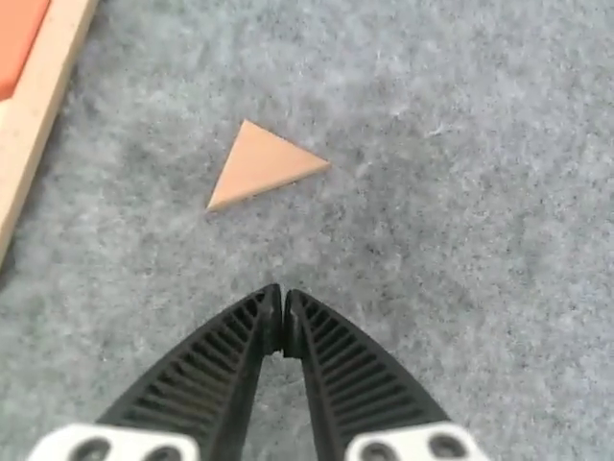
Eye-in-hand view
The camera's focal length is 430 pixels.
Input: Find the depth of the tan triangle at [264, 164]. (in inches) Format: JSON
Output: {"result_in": 6.0}
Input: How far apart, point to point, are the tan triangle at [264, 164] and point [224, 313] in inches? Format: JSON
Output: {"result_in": 2.4}
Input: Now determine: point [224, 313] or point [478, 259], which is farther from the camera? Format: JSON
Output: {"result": "point [478, 259]"}
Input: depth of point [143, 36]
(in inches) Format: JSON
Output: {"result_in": 5.9}
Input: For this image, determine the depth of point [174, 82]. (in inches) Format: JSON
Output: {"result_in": 5.9}
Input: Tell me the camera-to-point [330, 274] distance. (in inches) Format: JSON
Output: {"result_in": 6.2}
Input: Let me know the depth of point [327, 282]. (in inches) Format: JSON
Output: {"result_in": 6.2}
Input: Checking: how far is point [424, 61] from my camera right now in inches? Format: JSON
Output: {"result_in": 7.4}
